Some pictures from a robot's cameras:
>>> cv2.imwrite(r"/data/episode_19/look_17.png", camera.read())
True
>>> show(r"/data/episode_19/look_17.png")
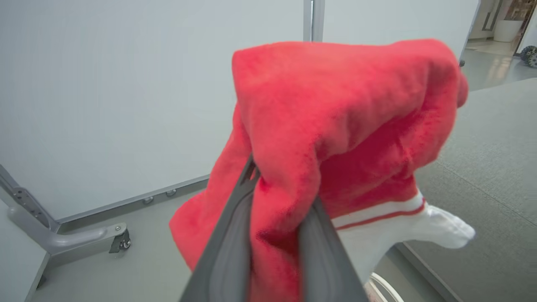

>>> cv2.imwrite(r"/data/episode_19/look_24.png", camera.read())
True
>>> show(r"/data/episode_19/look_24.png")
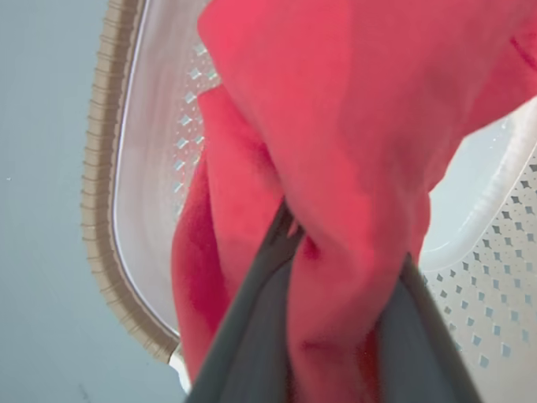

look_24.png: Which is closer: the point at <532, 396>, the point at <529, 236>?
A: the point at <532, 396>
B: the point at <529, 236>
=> A
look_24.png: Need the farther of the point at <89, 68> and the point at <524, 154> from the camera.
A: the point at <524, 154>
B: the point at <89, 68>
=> B
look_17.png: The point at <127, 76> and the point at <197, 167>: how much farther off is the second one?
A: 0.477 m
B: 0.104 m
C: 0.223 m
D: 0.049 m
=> C
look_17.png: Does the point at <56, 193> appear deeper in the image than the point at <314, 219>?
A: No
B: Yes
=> B
